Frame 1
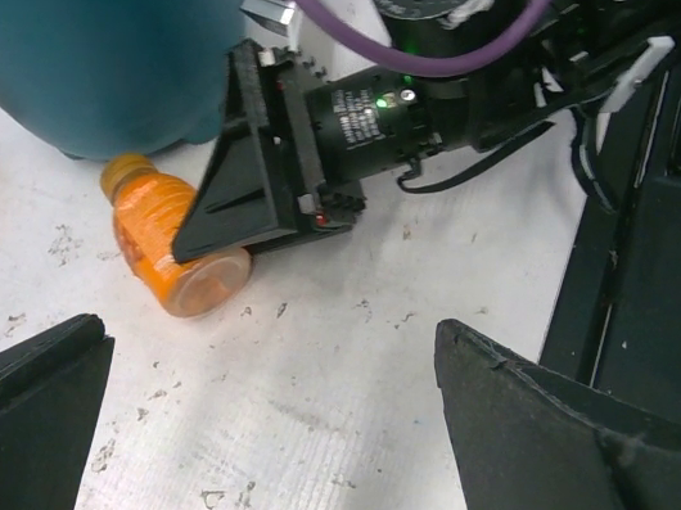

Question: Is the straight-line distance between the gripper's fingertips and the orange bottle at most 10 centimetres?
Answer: no

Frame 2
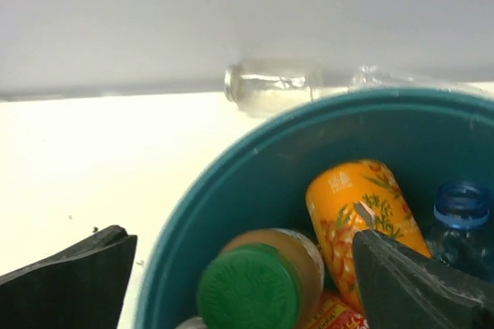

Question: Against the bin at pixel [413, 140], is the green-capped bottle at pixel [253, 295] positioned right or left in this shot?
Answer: left

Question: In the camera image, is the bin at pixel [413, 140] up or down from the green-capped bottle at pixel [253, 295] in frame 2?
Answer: up

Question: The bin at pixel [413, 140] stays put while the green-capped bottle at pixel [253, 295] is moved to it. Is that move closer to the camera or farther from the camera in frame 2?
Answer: farther

